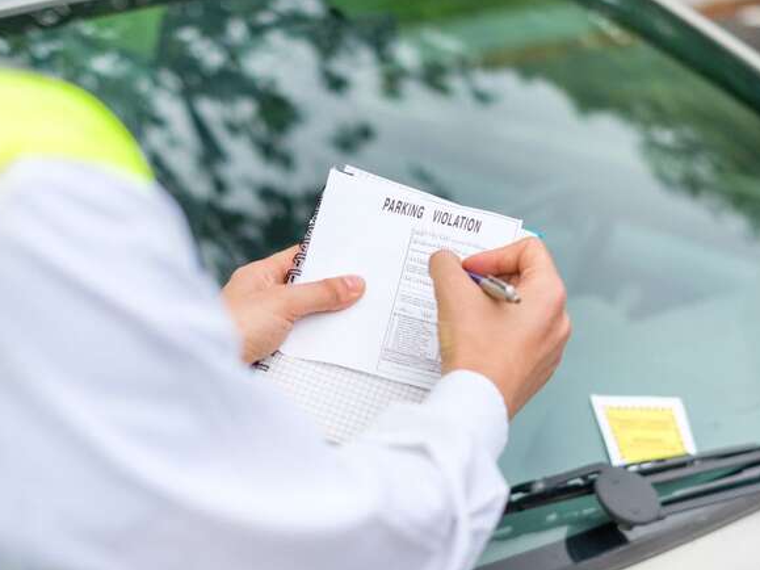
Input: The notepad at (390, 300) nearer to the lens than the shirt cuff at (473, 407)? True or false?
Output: false
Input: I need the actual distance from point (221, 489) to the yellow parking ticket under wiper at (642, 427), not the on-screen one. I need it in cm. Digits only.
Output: 61.4
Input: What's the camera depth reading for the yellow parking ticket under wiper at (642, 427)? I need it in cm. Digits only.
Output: 127.5
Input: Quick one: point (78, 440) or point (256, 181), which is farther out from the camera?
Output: point (256, 181)
